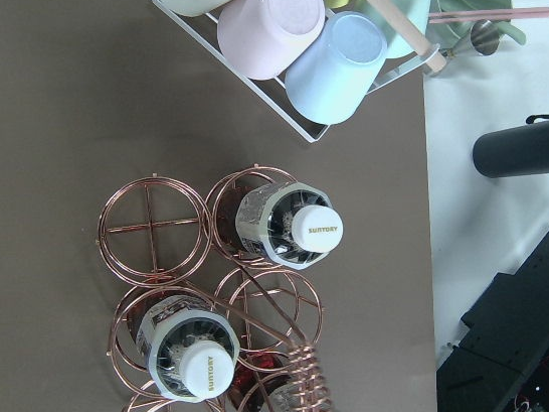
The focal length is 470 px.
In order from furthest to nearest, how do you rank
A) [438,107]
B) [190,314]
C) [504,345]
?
[438,107]
[504,345]
[190,314]

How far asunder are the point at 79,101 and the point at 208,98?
5.00 inches

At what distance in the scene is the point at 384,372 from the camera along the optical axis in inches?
21.99

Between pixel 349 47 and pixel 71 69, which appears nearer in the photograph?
pixel 349 47

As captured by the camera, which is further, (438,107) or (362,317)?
(438,107)

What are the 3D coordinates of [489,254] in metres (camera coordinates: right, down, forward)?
(0.339, 0.076, 0.730)

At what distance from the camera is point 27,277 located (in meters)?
0.45

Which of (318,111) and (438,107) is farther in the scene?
(438,107)

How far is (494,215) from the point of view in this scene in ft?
2.40

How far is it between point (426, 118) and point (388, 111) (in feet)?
0.53

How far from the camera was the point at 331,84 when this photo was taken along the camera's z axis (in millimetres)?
390

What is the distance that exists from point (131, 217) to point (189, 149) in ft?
0.30

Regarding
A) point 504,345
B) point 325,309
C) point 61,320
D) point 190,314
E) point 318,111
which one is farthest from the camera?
point 504,345

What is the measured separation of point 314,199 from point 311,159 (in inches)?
8.12

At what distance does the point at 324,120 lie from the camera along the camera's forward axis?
0.44 m

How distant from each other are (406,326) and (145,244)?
32.4 centimetres

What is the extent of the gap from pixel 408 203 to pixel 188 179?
0.878ft

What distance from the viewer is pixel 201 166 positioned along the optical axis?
49.9cm

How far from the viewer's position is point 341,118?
0.44 m

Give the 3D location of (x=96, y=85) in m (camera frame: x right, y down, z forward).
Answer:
(-0.178, -0.120, 0.470)

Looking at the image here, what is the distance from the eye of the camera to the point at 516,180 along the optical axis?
2.448 feet

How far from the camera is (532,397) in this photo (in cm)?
65.3

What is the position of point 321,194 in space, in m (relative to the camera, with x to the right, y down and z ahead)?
(0.034, -0.008, 0.341)
